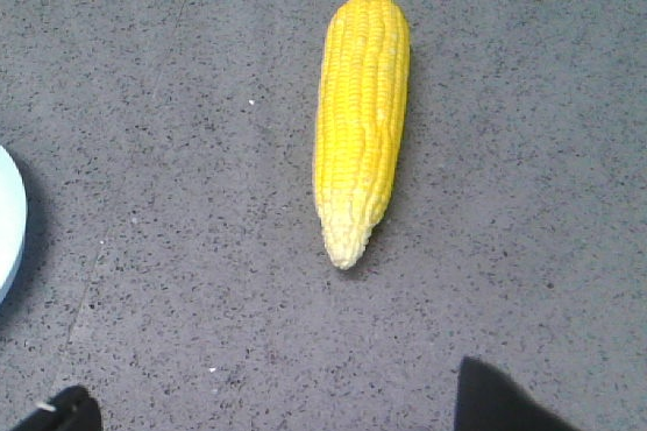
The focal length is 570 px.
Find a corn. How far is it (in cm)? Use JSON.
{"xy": [365, 47], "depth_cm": 32.6}
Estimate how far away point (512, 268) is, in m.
0.303
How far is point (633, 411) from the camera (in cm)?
26.3
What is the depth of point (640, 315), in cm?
28.9
